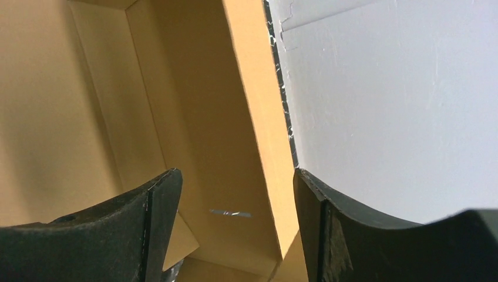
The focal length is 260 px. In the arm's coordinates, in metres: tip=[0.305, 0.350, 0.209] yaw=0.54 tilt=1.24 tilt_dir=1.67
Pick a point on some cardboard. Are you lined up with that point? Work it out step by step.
Cardboard: at (140, 95)
Where the gripper would land, going straight down: (98, 178)
Error right in the image ≈ 0.038 m
Error up in the image ≈ 0.101 m
Image right, in the arm's axes = (cos(yaw), sin(yaw)) = (cos(0.54), sin(0.54)) = (0.858, 0.514)
Image up, in the arm's axes = (-sin(yaw), cos(yaw)) = (-0.514, 0.858)
Move = error right × image right + error up × image up = 0.038 × (0.858, 0.514) + 0.101 × (-0.514, 0.858) = (-0.019, 0.106) m
Goal = tip + move = (0.305, 0.350) + (-0.019, 0.106) = (0.286, 0.456) m
Distance to move = √((-0.019)² + 0.106²) = 0.108 m
Lined up (within 0.02 m)? 0.108 ≥ 0.02, so no
